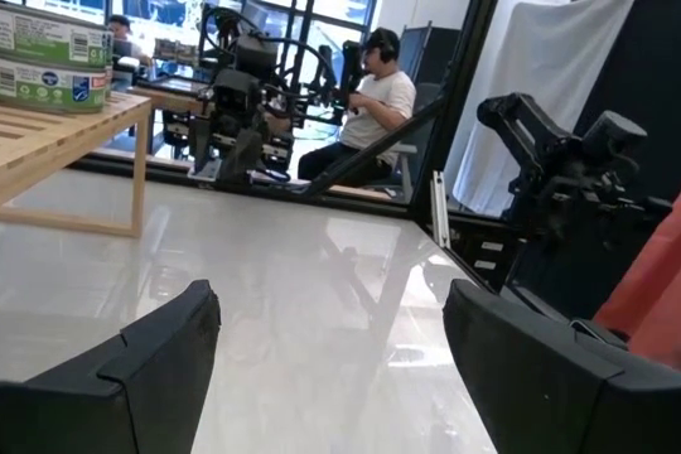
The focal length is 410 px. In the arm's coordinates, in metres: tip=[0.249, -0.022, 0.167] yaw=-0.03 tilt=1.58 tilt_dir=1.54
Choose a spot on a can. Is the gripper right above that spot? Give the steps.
Can: pixel (24, 83)
Spot straight below the gripper: below the image
Error right in the image ≈ -0.236 m
Error up in the image ≈ 0.253 m
Image right, in the arm's axes = (cos(yaw), sin(yaw)) = (cos(-0.03), sin(-0.03)) = (1.000, -0.030)
Image up, in the arm's axes = (-sin(yaw), cos(yaw)) = (0.030, 1.000)
Move = error right × image right + error up × image up = -0.236 × (1.000, -0.030) + 0.253 × (0.030, 1.000) = (-0.228, 0.260) m
Target = tip + move = (0.249, -0.022) + (-0.228, 0.260) = (0.021, 0.238) m
Length of the move = √((-0.228)² + 0.260²) = 0.346 m
Lined up (within 0.02 m)? 0.346 ≥ 0.02, so no
